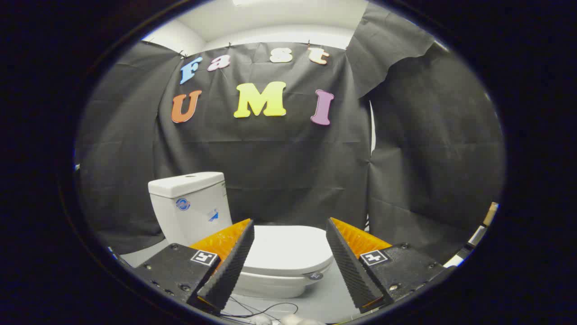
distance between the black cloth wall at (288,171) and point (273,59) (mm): 1146
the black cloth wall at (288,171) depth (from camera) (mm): 1102
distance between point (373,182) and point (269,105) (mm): 977
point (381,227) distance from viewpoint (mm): 756
